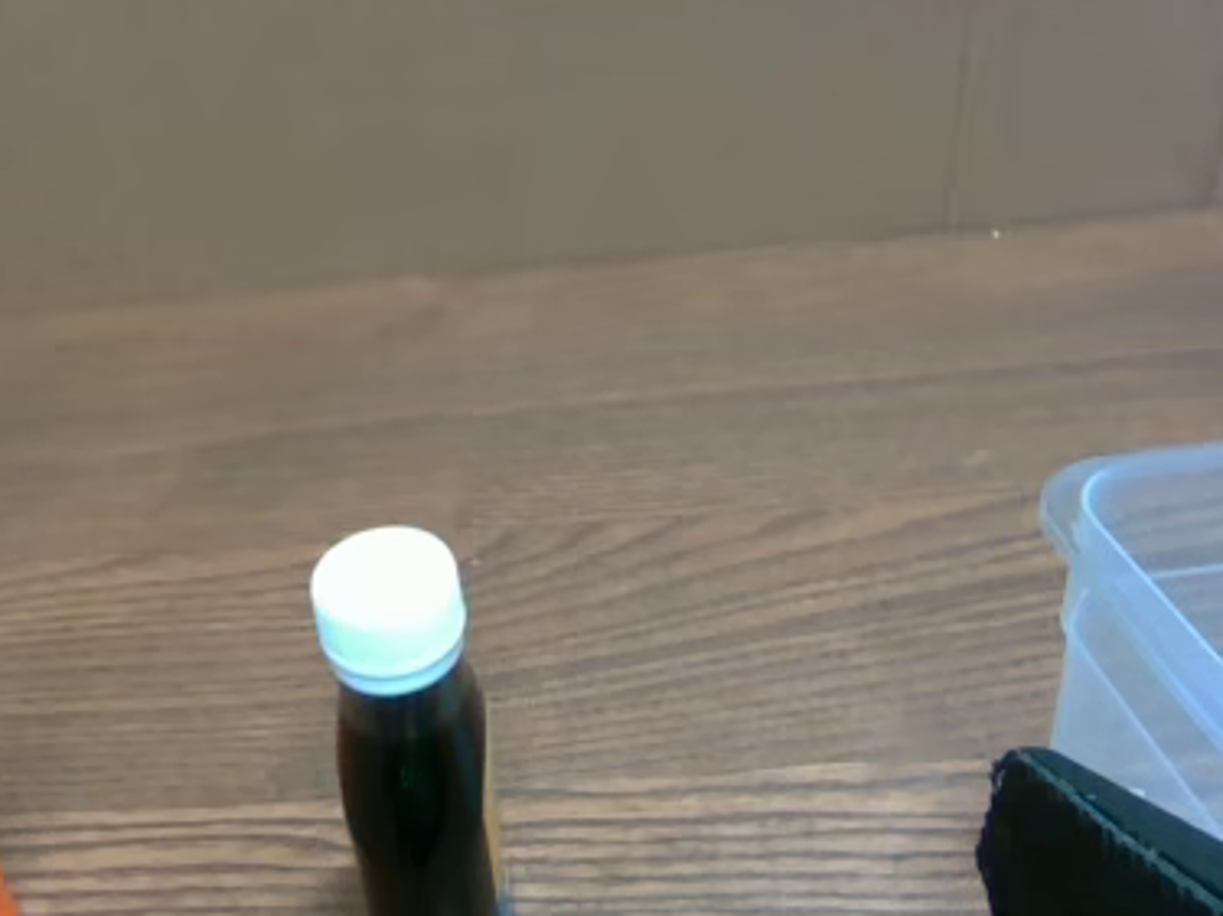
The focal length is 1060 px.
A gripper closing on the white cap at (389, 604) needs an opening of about 1.1 inches.
